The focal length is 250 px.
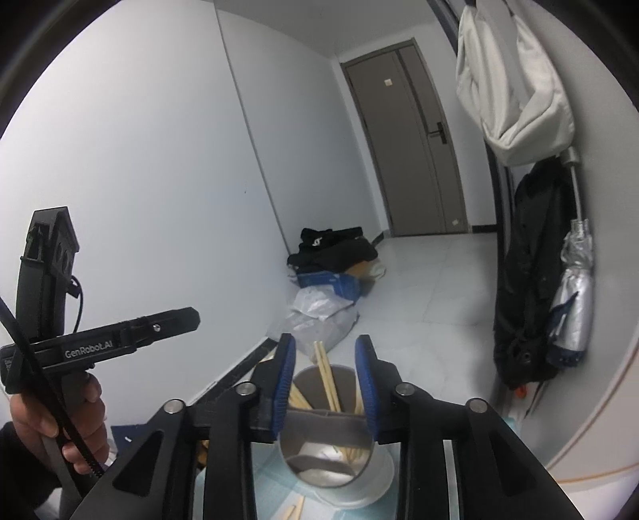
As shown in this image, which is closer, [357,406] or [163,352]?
[357,406]

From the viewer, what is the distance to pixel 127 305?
73.6 cm

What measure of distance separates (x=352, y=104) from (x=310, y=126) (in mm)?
824

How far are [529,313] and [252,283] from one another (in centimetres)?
119.5

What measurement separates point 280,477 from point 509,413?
2.407 feet

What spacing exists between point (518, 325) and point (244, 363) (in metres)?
1.190

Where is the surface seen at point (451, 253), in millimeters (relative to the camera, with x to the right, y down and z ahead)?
(1016, -198, 1812)

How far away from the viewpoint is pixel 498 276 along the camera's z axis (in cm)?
79.9

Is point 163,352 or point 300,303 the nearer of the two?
point 163,352

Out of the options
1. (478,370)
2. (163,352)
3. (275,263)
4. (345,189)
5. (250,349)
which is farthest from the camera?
(345,189)

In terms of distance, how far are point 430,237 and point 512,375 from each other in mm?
2097

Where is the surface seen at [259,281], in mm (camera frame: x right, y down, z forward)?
(-358, 24, 1288)

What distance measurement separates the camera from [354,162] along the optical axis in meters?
2.163

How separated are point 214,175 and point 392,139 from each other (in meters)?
1.806

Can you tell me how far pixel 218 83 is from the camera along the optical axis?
0.965 meters

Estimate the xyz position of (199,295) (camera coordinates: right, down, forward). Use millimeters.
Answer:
(-574, 81, 1005)

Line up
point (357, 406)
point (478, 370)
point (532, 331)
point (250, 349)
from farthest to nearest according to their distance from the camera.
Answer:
point (250, 349), point (478, 370), point (532, 331), point (357, 406)

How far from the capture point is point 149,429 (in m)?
0.053

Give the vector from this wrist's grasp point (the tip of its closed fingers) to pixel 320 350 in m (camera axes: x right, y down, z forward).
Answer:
(-0.007, 0.037, 0.113)

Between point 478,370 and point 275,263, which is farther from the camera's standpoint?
point 275,263

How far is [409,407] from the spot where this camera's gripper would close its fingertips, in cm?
6.5

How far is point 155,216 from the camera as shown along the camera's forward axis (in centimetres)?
82.7

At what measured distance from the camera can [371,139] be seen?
2.198 m

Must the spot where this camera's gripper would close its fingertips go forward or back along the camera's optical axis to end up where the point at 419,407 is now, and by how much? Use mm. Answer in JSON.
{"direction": "back", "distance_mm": 59}

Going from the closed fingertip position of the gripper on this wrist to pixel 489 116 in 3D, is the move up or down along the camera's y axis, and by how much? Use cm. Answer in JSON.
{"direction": "up", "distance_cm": 27.9}

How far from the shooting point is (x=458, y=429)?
0.062m

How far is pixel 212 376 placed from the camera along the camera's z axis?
103.4 cm
